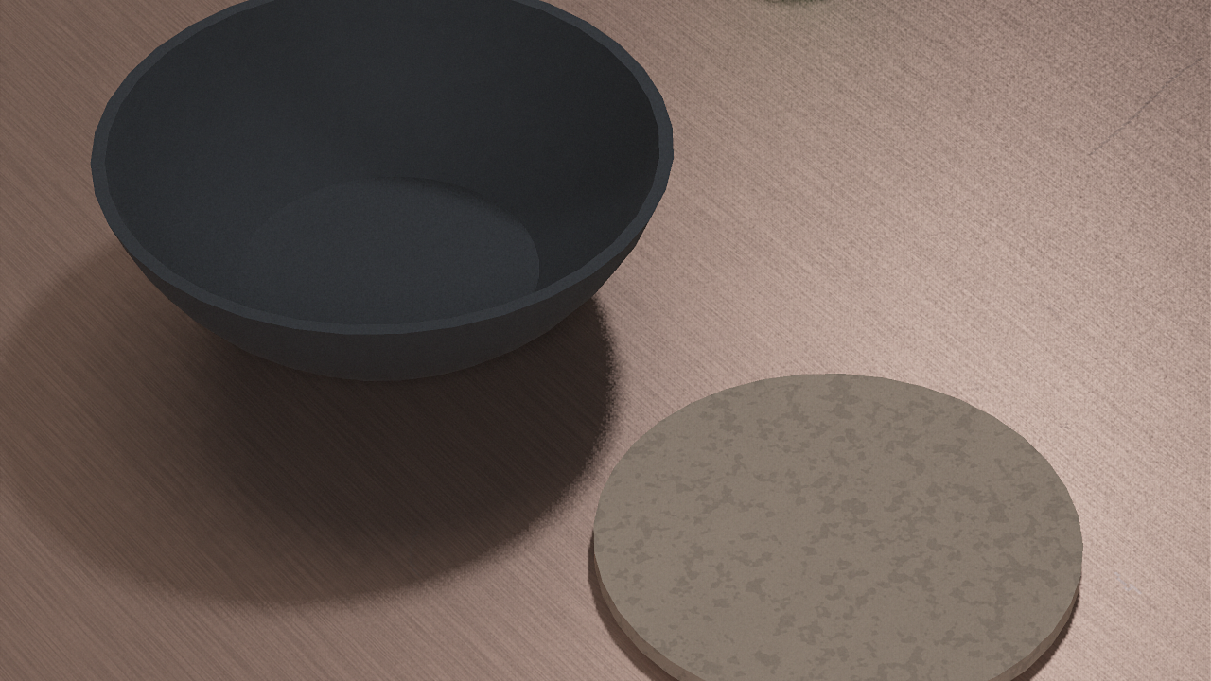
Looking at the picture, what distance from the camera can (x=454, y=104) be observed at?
0.88m

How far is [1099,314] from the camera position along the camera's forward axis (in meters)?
0.84

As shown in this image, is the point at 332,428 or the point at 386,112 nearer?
the point at 332,428

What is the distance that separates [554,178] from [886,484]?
0.373 feet

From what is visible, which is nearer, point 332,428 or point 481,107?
point 332,428

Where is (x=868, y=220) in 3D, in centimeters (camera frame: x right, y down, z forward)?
(5.9, -2.7, 86.9)

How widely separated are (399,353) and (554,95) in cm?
10.0

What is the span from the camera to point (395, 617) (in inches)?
30.51

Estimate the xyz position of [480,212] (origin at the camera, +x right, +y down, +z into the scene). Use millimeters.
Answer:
(-28, -28, 865)

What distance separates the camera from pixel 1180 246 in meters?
0.86

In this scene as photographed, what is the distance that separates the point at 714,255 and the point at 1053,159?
0.278 feet

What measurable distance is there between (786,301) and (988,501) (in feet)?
0.26

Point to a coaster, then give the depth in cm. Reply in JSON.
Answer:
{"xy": [837, 537], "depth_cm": 78.6}

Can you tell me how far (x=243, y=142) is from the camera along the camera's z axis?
34.09 inches

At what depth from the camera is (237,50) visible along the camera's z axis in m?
0.86

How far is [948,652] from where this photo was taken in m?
0.76

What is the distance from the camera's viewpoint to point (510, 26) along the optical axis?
0.87 meters
